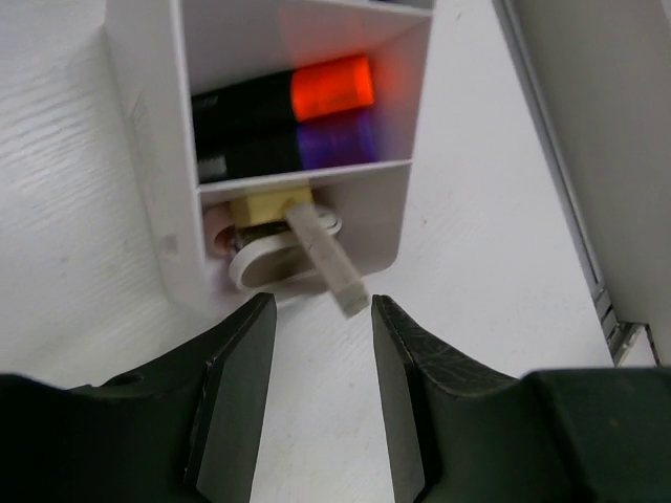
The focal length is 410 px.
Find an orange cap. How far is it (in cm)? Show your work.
Position in the image: (333, 86)
Edge pixels: (292, 96), (372, 78)
Size in the image = sqrt((372 - 292)^2 + (96 - 78)^2) = 82 px
True size ≈ 3.3 cm
Depth = focal length * true size / size in the image = 410 * 3.3 / 82 = 16.5 cm
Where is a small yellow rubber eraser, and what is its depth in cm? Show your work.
Position in the image: (259, 209)
Edge pixels: (231, 214), (311, 197)
Size in the image = sqrt((311 - 231)^2 + (214 - 197)^2) = 82 px
True size ≈ 3.7 cm
Depth = focal length * true size / size in the image = 410 * 3.7 / 82 = 18.5 cm
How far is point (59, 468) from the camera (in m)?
0.04
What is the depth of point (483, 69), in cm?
34.5
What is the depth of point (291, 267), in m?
0.19
